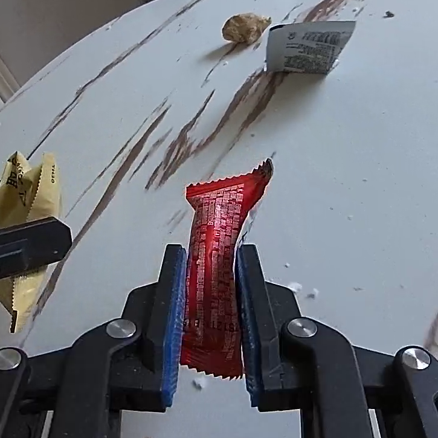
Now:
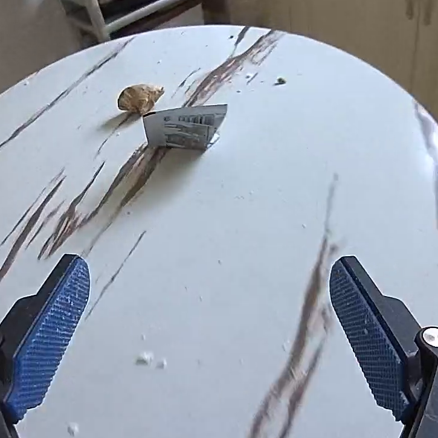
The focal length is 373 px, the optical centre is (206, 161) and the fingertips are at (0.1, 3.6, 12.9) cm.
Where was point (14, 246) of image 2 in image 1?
[114, 178]
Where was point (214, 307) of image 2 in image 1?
[365, 227]
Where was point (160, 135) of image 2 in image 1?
[279, 58]
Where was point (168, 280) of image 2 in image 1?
[311, 201]
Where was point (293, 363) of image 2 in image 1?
out of view
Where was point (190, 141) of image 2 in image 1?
[311, 64]
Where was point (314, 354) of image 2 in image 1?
out of view
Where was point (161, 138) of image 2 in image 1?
[280, 61]
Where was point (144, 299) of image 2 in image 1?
[285, 224]
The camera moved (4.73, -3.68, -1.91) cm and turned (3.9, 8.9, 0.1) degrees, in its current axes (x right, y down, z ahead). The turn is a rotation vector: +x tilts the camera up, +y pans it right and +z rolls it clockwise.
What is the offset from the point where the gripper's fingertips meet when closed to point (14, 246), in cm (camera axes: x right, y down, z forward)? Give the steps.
Match in image 1: (114, 178)
Lens distortion: too large to triangulate
Depth ~ 25.5 cm
Right of the camera ~ -14.8 cm
Down from the camera ~ 6.5 cm
From the fingertips = (right, down, depth) - fingertips = (-14.8, 6.5, 25.5) - (0.1, 3.6, 12.9) = (-14.9, 2.9, 12.6) cm
Between the fingers? no
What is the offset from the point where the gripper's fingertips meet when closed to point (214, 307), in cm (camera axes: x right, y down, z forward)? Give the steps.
Match in image 1: (365, 227)
Lens distortion: too large to triangulate
Depth ~ 19.6 cm
Right of the camera ~ 0.4 cm
Down from the camera ~ 8.1 cm
From the fingertips = (right, down, depth) - fingertips = (0.4, 8.1, 19.6) - (0.1, 3.6, 12.9) = (0.3, 4.5, 6.7) cm
Between the fingers? no
